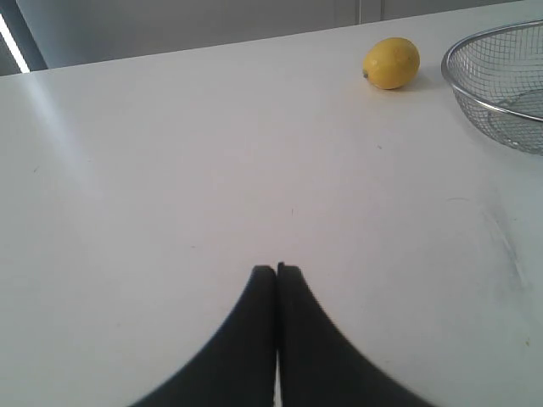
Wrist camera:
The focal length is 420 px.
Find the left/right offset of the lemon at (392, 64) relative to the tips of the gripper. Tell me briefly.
About 13.2 centimetres right, I think.

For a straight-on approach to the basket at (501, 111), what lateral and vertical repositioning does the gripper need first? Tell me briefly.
Just 17.6 centimetres right and 1.1 centimetres up.

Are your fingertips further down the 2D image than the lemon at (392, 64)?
Yes.

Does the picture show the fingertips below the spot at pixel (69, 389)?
No.

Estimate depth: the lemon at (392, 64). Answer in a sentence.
It's 46.3 centimetres away.

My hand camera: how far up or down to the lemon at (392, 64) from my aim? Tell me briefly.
A correction of 3.4 centimetres up.

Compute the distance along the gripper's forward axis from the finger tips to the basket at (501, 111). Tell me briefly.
Roughly 22.3 centimetres ahead of the tips.

